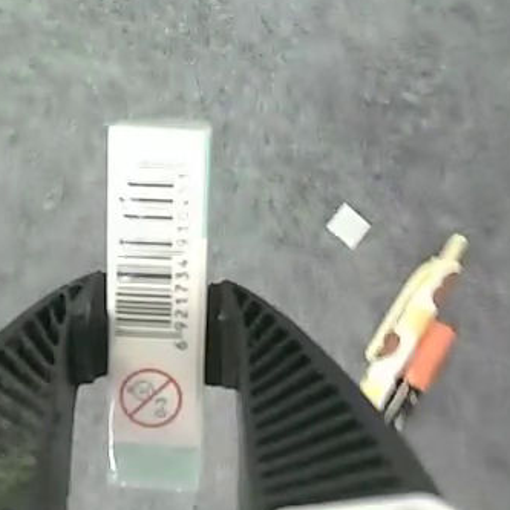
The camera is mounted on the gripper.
- Left or right: which way does the white scrap at column 349, row 224 travel to reach the barcode label at column 160, row 264 in this shot?
- Left.
- Along the camera's depth axis, is the white scrap at column 349, row 224 closer or farther than the barcode label at column 160, row 264?
- Farther.
